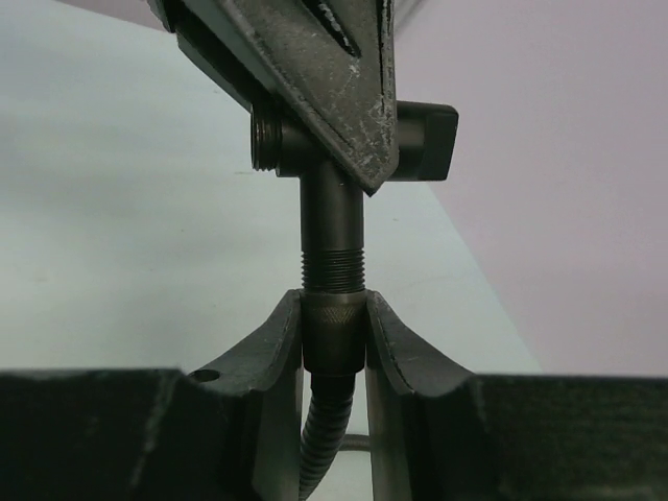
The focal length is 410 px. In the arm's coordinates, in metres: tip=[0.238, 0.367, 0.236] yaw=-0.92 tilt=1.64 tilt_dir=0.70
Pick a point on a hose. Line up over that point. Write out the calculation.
Hose: at (318, 433)
Where the gripper would land: (164, 459)
Error right in the image ≈ 0.002 m
Error up in the image ≈ -0.044 m (measured parallel to the ground, though from here the point appears above the landing spot)
Image right, in the arm's axes = (cos(yaw), sin(yaw)) = (cos(-0.92), sin(-0.92)) = (0.606, -0.796)
Image up, in the arm's axes = (-sin(yaw), cos(yaw)) = (0.796, 0.606)
Move = error right × image right + error up × image up = 0.002 × (0.606, -0.796) + (-0.044) × (0.796, 0.606) = (-0.034, -0.028) m
New position = tip + move = (0.238, 0.367) + (-0.034, -0.028) = (0.204, 0.339) m
Distance to move = √((-0.034)² + (-0.028)²) = 0.044 m
Lined up before the move (within 0.02 m)? 0.044 ≥ 0.02, so no
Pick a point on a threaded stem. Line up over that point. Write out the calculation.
Threaded stem: at (334, 265)
Where the gripper would land: (164, 459)
Error right in the image ≈ -0.017 m (measured parallel to the ground, though from here the point appears right of the landing spot)
Error up in the image ≈ -0.011 m (measured parallel to the ground, though from here the point appears above the landing spot)
Image right, in the arm's axes = (cos(yaw), sin(yaw)) = (cos(-0.92), sin(-0.92)) = (0.606, -0.796)
Image up, in the arm's axes = (-sin(yaw), cos(yaw)) = (0.796, 0.606)
Move = error right × image right + error up × image up = -0.017 × (0.606, -0.796) + (-0.011) × (0.796, 0.606) = (-0.019, 0.007) m
New position = tip + move = (0.238, 0.367) + (-0.019, 0.007) = (0.219, 0.374) m
Distance to move = √((-0.019)² + 0.007²) = 0.02025 m
Lined up before the move (within 0.02 m)? 0.02025 ≥ 0.02, so no
